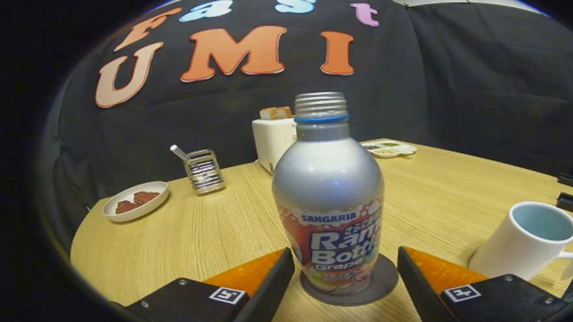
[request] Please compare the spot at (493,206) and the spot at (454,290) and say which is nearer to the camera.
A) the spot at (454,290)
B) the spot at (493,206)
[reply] A
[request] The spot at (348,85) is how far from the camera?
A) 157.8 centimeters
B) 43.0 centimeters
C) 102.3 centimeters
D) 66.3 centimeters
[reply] D
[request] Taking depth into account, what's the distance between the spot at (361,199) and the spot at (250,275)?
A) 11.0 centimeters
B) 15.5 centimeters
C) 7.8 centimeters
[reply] C
